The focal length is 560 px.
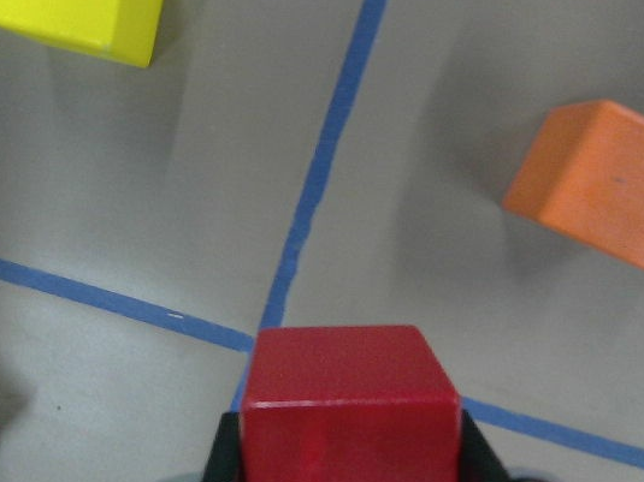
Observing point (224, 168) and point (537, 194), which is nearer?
point (537, 194)

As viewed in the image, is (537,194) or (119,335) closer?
(537,194)

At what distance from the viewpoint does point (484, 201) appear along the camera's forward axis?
10.00 inches

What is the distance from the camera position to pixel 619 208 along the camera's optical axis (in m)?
0.20

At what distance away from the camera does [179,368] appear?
268 millimetres

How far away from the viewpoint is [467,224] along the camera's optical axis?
0.839 ft

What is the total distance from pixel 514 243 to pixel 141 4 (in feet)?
0.61

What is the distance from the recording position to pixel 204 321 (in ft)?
0.87

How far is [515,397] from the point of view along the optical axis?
0.27 meters

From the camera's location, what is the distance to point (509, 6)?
24.0cm

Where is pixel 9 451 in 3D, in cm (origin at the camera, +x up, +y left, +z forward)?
(-10.6, 15.7, 27.5)

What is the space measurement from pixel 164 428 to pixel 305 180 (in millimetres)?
140

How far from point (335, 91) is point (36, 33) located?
0.391ft

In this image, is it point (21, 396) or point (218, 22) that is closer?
point (218, 22)

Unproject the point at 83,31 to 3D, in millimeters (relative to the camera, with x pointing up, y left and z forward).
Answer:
(74, 84, 195)

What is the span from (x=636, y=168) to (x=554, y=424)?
0.13 meters

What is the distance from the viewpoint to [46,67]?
0.802ft

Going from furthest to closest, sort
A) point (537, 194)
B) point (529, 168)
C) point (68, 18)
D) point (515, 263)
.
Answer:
point (515, 263) → point (529, 168) → point (537, 194) → point (68, 18)

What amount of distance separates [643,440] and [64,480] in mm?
285

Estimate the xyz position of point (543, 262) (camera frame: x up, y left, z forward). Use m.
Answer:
(-0.010, -0.101, 0.259)

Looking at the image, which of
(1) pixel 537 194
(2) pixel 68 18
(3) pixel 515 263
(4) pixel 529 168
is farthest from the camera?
(3) pixel 515 263

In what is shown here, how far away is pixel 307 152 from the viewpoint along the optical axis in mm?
250

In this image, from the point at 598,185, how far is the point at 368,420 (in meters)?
0.13
